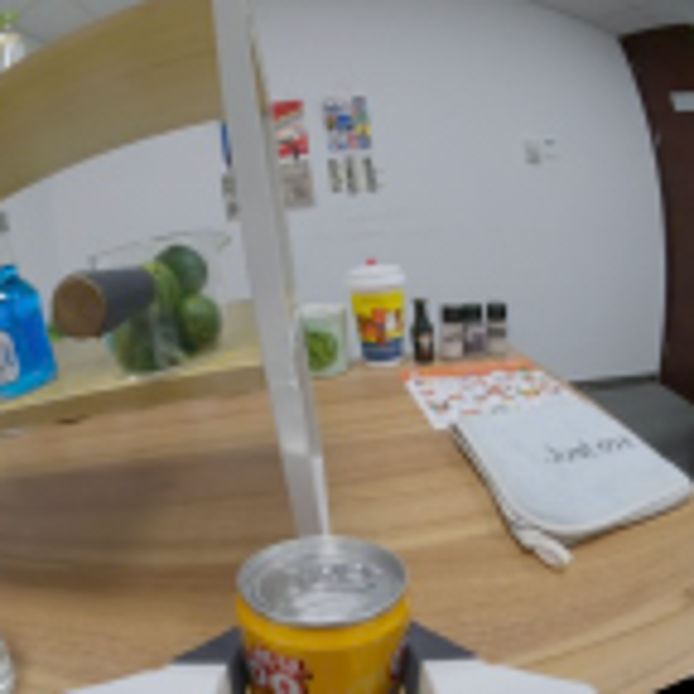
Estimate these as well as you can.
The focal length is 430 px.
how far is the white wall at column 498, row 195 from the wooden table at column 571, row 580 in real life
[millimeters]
About 2058 mm
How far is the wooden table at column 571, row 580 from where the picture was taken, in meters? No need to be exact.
About 0.21 m
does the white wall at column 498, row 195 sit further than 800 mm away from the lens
Yep
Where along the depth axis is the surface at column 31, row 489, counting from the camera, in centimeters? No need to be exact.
About 36 cm
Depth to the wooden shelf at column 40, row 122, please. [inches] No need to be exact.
About 7 in
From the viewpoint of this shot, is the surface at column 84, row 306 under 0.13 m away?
Yep
